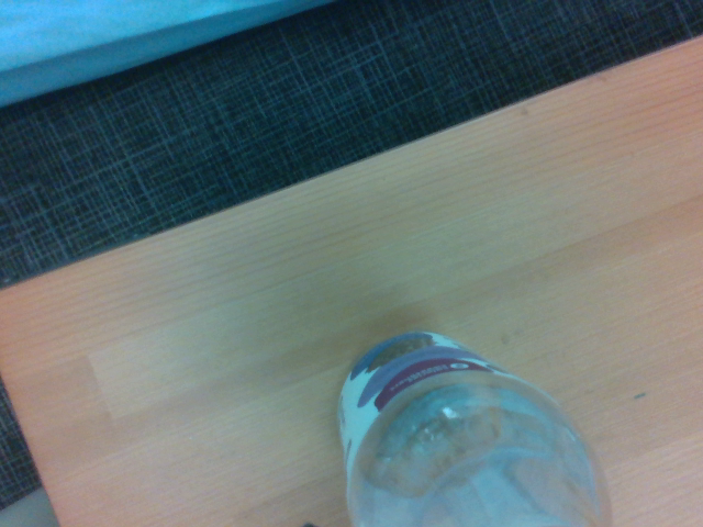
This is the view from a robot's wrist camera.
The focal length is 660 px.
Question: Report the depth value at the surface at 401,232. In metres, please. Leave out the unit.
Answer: 0.28

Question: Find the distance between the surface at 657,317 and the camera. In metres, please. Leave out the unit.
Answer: 0.29

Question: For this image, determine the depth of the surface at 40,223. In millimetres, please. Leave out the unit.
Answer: 763

